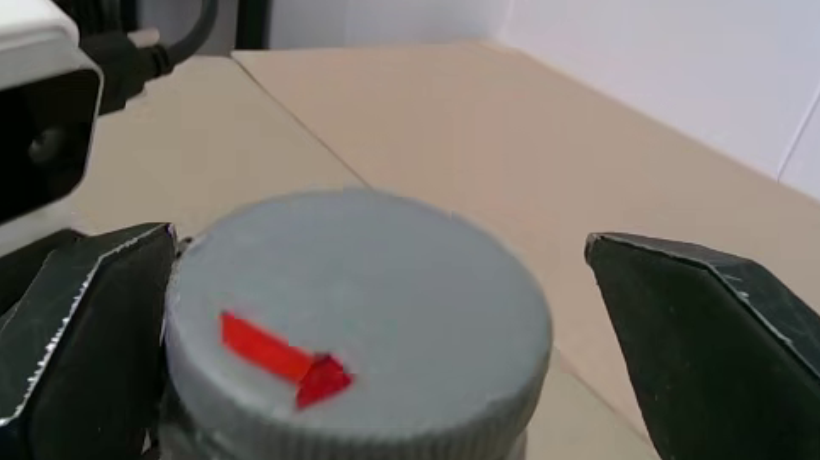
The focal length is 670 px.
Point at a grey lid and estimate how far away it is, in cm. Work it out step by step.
Location: (374, 280)
Endpoints: (167, 340), (550, 340)
Apparent span = 550 - 167 = 383 px
Real span ≈ 4.5 cm
Distance from the camera = focal length · real span / apparent span = 670 · 4.5 / 383 = 7.9 cm
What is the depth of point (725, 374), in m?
0.070
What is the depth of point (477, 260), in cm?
8.8
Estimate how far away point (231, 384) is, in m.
0.069
